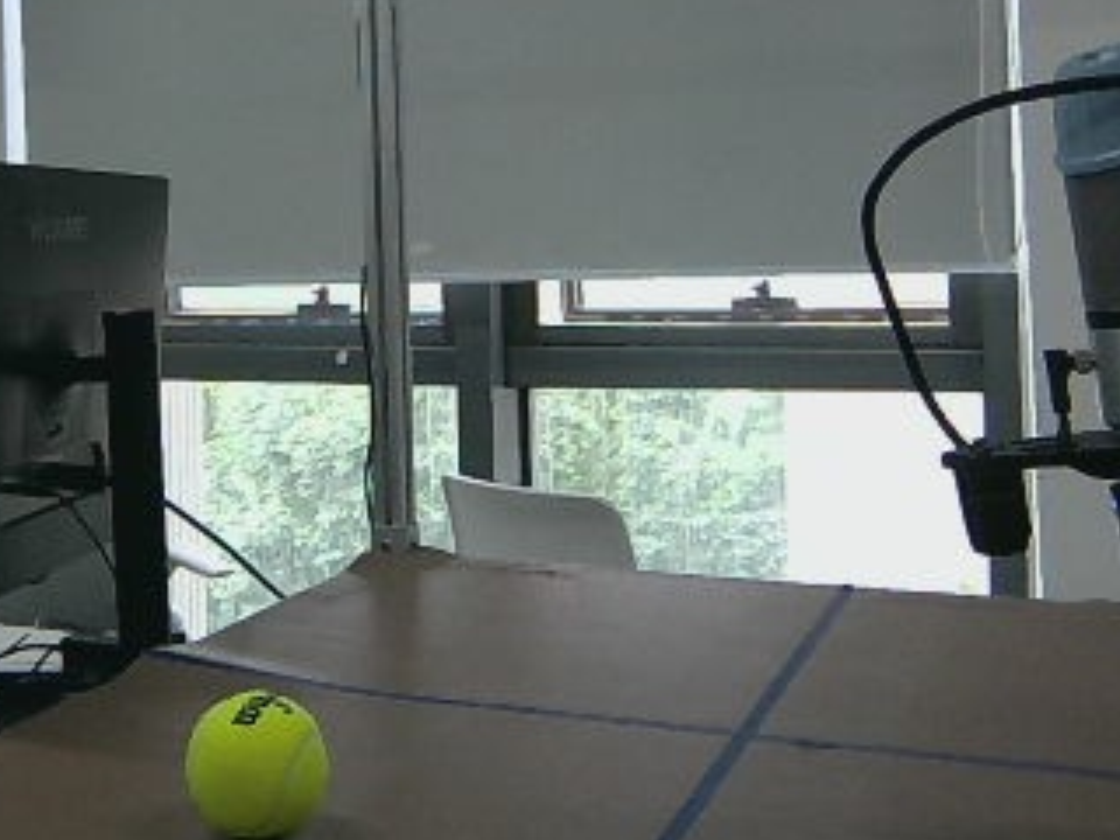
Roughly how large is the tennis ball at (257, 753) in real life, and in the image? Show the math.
Physical size ≈ 6.6 cm
Opposite edges: (257, 691), (257, 838)
Size in the image = 838 − 691 = 147 px
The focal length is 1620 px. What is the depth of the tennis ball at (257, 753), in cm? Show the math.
Depth = focal length × physical size ÷ size in the image = 1620 × 6.6 ÷ 147 = 72.7 cm
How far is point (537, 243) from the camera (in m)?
2.684
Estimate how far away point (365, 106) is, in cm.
144.8
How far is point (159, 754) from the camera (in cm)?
90.5
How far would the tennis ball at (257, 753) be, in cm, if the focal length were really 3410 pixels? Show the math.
Depth = focal length × physical size ÷ size in the image = 3410 × 6.6 ÷ 147 = 153.1 cm
